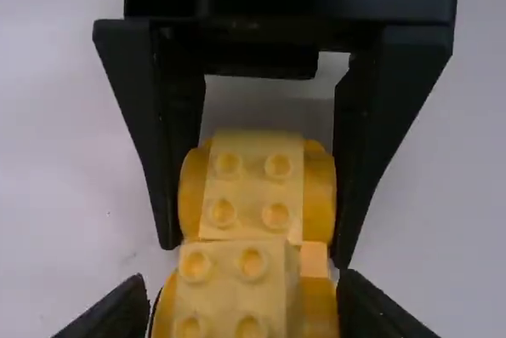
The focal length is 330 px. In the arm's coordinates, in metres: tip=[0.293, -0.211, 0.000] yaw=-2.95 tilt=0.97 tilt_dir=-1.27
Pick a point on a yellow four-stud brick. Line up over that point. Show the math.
Yellow four-stud brick: pixel (232, 286)
Going straight down, the gripper lands at: (242, 290)
Gap right in the picture ≈ -0.002 m
Gap up in the picture ≈ 0.000 m
Picture right, in the arm's axes = (cos(yaw), sin(yaw)) = (cos(-2.95), sin(-2.95)) = (-0.982, -0.190)
Picture up, in the arm's axes = (-sin(yaw), cos(yaw)) = (0.190, -0.982)
Move = gap right · picture right + gap up · picture up = -0.002 · (-0.982, -0.190) + 0.000 · (0.190, -0.982) = (0.002, 0.000) m
Goal = tip + move = (0.293, -0.211) + (0.002, 0.000) = (0.295, -0.211) m
Length of the move = √(0.002² + 0.000²) = 0.002 m
Lined up already (within 0.02 m)? 0.002 < 0.02, so yes
